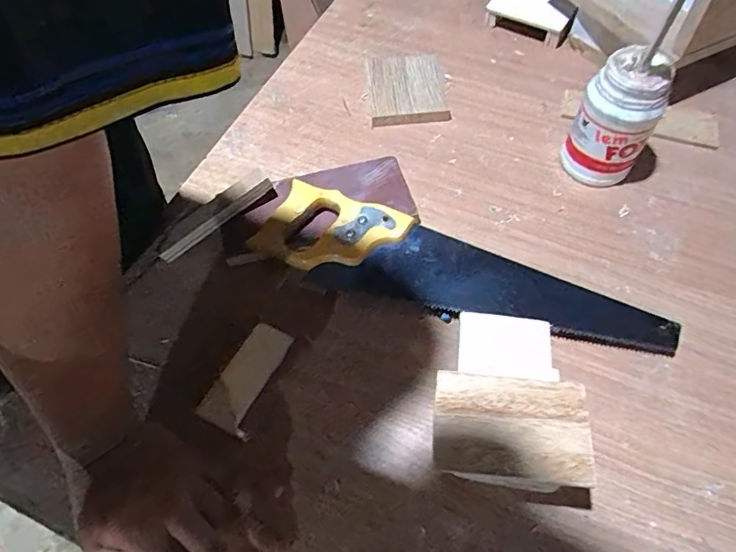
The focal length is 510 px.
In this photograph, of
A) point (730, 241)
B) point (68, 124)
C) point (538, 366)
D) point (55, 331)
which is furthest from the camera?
point (730, 241)

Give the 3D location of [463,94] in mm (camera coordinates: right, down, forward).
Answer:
(125, -239, 664)

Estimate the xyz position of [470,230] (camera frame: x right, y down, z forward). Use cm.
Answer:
(11.1, -4.9, 54.5)

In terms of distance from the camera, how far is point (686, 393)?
0.463 m

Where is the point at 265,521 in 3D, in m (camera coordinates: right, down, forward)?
(-0.082, 0.197, 0.405)

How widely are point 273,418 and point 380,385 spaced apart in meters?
0.102

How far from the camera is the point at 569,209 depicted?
56.3 centimetres

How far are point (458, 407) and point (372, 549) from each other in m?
0.131

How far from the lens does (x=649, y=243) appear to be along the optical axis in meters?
0.544

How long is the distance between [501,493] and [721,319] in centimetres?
28.8

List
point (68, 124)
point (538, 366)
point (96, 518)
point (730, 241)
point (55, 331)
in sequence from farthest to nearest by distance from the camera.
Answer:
1. point (730, 241)
2. point (538, 366)
3. point (96, 518)
4. point (55, 331)
5. point (68, 124)

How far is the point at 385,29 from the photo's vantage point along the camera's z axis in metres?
0.718

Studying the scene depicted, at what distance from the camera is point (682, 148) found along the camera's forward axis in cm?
61.2

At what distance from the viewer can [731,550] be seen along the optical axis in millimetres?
398

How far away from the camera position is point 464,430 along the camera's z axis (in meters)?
0.389

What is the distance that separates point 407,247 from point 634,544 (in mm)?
314

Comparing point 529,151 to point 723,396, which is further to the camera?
point 529,151

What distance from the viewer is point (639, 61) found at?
478mm

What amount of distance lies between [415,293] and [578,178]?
245mm

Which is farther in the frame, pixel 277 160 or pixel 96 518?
pixel 277 160

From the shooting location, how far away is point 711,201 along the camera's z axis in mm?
577

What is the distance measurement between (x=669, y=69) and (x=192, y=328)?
53.4 cm
